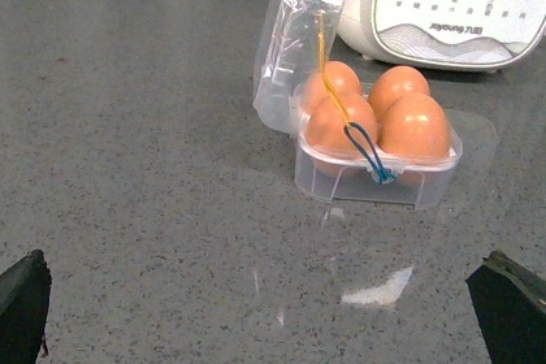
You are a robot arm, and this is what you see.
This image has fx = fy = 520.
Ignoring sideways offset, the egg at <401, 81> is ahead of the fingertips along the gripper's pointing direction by twenty-five centimetres.
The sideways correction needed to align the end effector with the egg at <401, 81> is twelve centimetres to the right.
